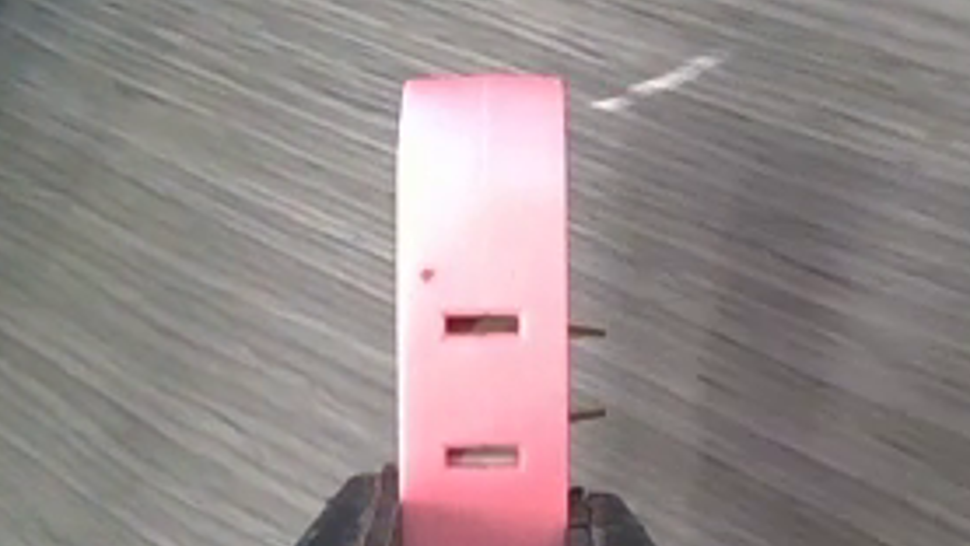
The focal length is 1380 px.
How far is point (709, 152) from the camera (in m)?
0.217
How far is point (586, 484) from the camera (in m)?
0.221
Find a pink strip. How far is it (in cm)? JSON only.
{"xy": [481, 134], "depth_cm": 13.2}
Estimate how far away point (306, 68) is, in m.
0.257
